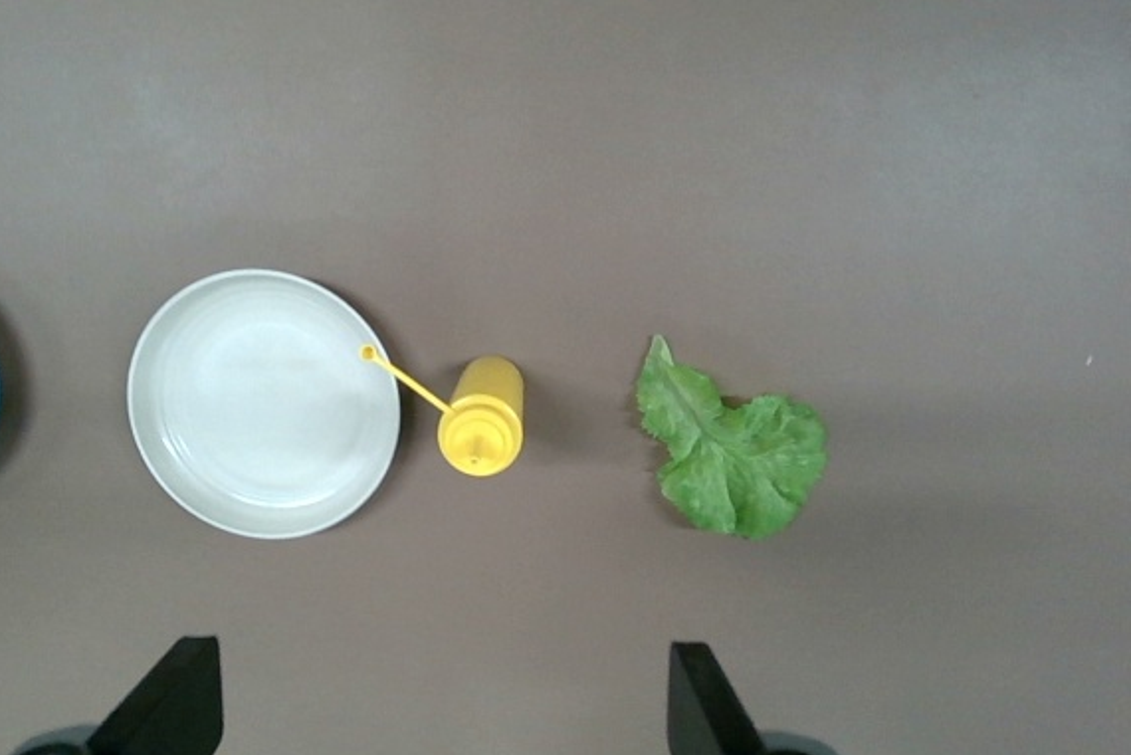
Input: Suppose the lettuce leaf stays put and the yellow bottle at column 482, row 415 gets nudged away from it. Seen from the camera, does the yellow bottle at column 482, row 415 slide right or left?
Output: left
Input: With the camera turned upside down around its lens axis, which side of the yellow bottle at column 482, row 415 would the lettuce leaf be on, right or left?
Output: left
